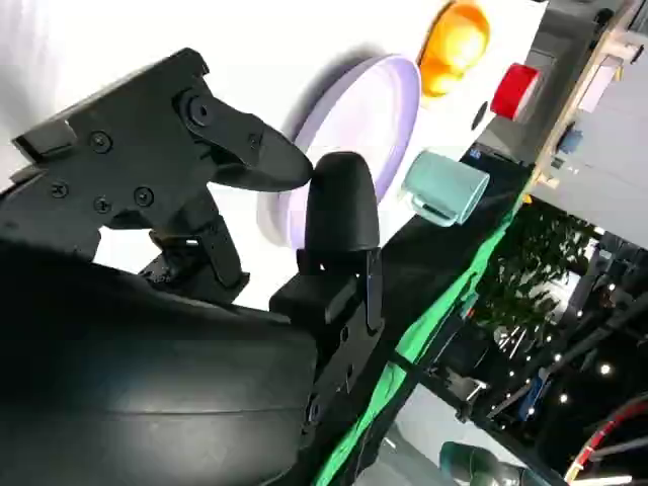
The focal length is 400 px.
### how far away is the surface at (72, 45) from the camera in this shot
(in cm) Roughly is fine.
15 cm from the camera.

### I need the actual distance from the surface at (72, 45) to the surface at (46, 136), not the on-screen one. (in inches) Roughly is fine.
Approximately 4 in.

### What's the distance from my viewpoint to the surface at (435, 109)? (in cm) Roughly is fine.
Around 51 cm.

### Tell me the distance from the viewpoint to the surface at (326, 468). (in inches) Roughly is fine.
Looks like 32 in.

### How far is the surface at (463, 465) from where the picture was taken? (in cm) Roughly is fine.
That's 129 cm.

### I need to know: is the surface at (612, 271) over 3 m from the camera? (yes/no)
yes

